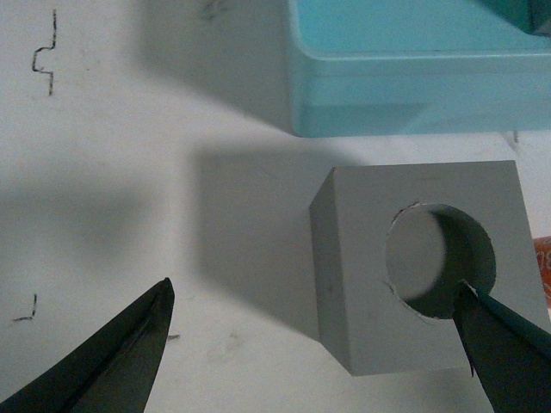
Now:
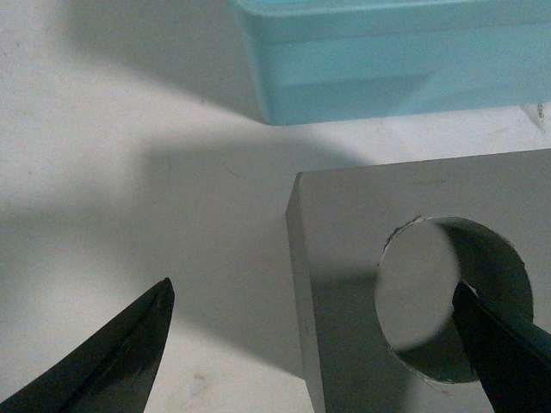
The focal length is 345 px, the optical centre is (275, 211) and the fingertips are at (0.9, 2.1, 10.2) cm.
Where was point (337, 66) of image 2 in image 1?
[361, 95]
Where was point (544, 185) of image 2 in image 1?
[507, 185]
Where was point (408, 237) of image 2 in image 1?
[408, 219]
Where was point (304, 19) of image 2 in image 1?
[345, 63]
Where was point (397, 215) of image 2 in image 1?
[401, 200]
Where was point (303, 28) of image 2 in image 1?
[343, 69]
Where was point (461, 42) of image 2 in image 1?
[458, 82]
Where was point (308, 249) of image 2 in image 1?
[338, 222]
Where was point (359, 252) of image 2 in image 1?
[374, 225]
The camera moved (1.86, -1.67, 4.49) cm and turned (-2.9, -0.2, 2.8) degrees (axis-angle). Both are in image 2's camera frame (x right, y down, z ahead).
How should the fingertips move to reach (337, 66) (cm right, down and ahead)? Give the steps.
In image 1: (361, 95)
Lens distortion: small
Without the rotation = (361, 95) rotated by (2.9, 0.2, -2.8) degrees = (358, 71)
Shift in x = 358 − 337 = 21 px
Pixels from centre = 358 − 275 = 83 px
Depth = (focal length × move right − pixels from centre × move ahead) / shift = (345 × 1.86 − 83 × 4.49) / 21 = (641.7 − 372.67) / 21 = 269.03 / 21 = 12.8 cm
Right of the camera = (x − centre x) × depth / focal length = (337 − 275) × 12.8 / 345 = 2.3 cm
Down from the camera = (y − centre y) × depth / focal length = (66 − 211) × 12.8 / 345 = -5.4 cm
Offset = (right, down, depth) − fingertips = (2.3, -5.4, 12.8) − (0.9, 2.1, 10.2) = (1.4, -7.5, 2.6) cm
Between the fingers? no
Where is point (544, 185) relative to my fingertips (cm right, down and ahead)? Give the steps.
In image 1: (507, 185)
Lens distortion: small
Without the rotation = (507, 185) rotated by (2.9, 0.2, -2.8) degrees = (508, 156)
Shift in x = 508 − 544 = -36 px
Pixels from centre = 508 − 275 = 233 px
Depth = (focal length × move right − pixels from centre × move ahead) / shift = (345 × 1.86 − 233 × 4.49) / (-36) = (641.7 − 1046.17) / (-36) = -404.47 / (-36) = 11.2 cm
Right of the camera = (x − centre x) × depth / focal length = (544 − 275) × 11.2 / 345 = 8.7 cm
Down from the camera = (y − centre y) × depth / focal length = (185 − 211) × 11.2 / 345 = -0.8 cm
Offset = (right, down, depth) − fingertips = (8.7, -0.8, 11.2) − (0.9, 2.1, 10.2) = (7.8, -2.9, 1.0) cm
Between the fingers? no
